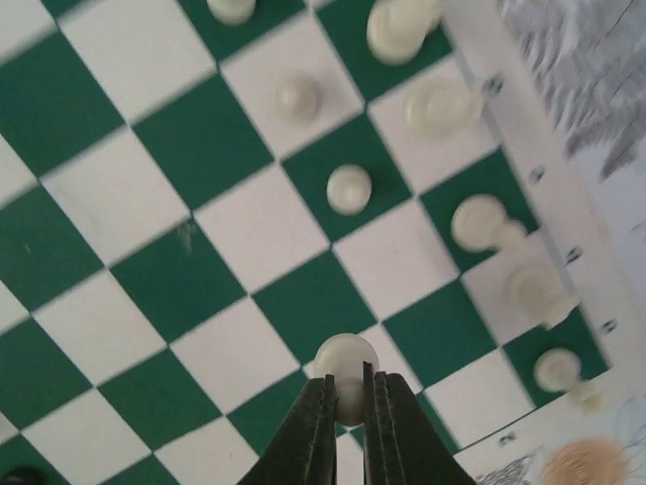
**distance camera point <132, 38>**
Along the camera's viewing axis, point <132, 38> is 5.8 inches out.

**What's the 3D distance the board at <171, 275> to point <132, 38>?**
The estimated distance from point <132, 38> to the board at <171, 275> is 3.2 inches.

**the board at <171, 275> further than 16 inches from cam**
No.

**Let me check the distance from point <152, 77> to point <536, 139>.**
Measured in 3D, the distance from point <152, 77> to point <536, 139> is 5.5 inches.

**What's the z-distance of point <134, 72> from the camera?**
The range from the camera to point <134, 72> is 5.9 inches.

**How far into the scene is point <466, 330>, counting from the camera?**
From where the picture was taken, point <466, 330> is about 6.9 inches away.

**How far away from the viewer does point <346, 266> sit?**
From where the picture was taken, point <346, 266> is about 6.6 inches away.

